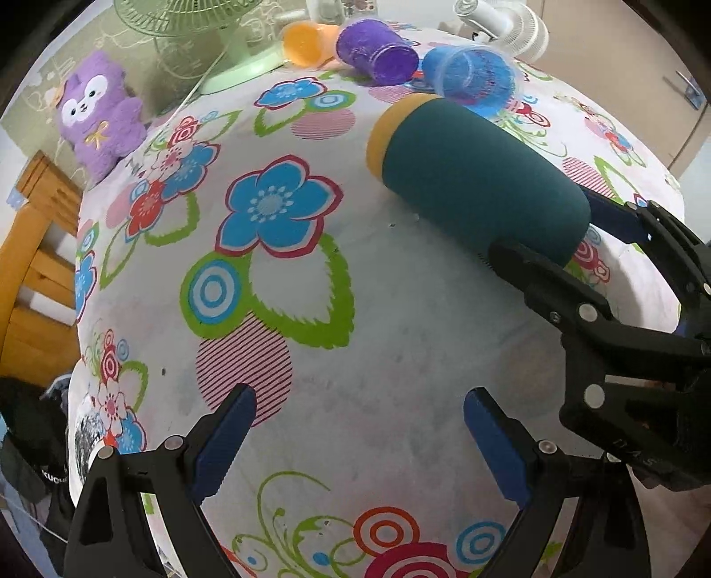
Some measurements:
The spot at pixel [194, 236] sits 6.5 in from the camera.
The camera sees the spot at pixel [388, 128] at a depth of 4.3 in.
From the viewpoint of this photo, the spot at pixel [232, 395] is 3.8 in away.
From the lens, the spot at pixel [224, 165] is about 7.4 in away.
